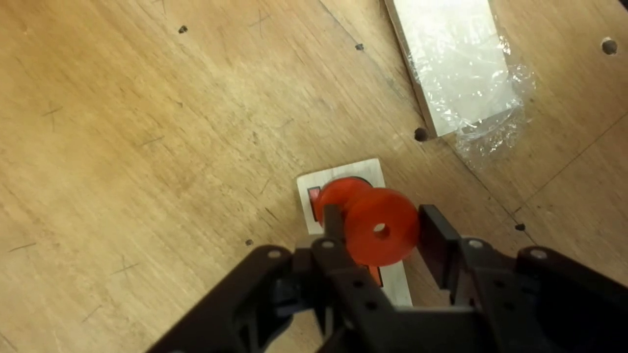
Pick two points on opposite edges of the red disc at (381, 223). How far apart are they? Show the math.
Physical size ~ 3.6 cm
Edges: (381, 188), (381, 265)
Size in pixels = 265 - 188 = 77 px
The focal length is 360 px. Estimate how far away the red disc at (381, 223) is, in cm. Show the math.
Distance = focal length * physical size / size in pixels = 360 * 3.6 / 77 = 16.8 cm
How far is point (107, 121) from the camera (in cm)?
23.3
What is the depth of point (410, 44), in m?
0.207
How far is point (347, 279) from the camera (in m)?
0.098
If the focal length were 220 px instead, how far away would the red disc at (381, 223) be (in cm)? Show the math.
Distance = focal length * physical size / size in pixels = 220 * 3.6 / 77 = 10.3 cm
